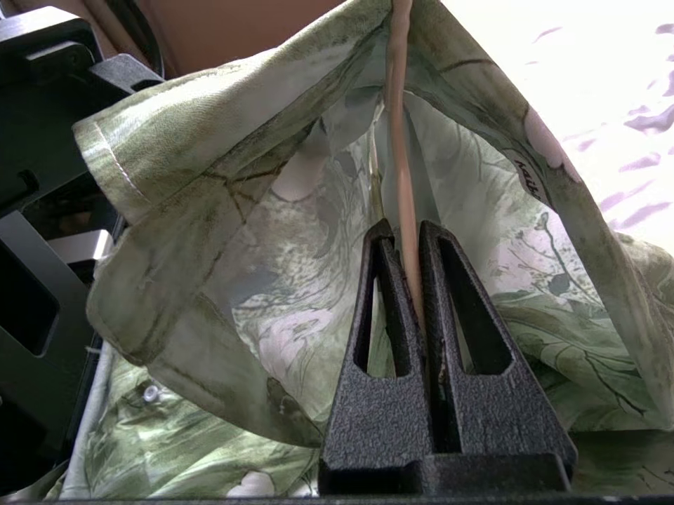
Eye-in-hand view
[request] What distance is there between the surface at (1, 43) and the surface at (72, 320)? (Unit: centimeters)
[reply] ~37.2 cm
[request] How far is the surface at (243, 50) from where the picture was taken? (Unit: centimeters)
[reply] ~145.5 cm
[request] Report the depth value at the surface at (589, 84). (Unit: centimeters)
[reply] ~46.7 cm
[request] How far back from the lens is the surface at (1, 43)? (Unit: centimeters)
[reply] ~14.2 cm
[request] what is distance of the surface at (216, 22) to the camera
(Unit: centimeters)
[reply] ~139.5 cm
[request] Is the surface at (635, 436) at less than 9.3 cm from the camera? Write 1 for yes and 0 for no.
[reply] 0
